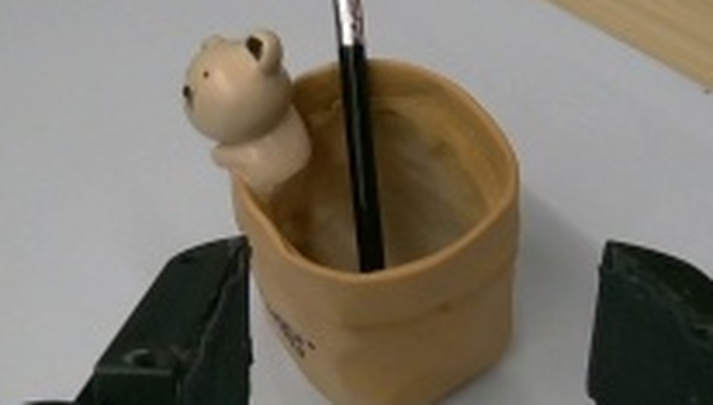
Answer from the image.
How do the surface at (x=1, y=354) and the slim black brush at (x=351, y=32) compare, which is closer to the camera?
slim black brush at (x=351, y=32)

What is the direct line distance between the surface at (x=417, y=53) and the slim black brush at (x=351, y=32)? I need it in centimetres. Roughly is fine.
14

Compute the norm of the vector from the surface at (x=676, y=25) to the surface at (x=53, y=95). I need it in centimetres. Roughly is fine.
30

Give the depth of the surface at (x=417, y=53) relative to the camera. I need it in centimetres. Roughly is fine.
34

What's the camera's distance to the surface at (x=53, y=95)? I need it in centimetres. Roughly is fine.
35

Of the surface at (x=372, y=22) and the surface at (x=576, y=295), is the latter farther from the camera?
No.

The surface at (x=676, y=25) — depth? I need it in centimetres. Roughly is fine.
36

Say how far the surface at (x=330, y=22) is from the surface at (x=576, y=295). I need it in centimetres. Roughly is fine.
19

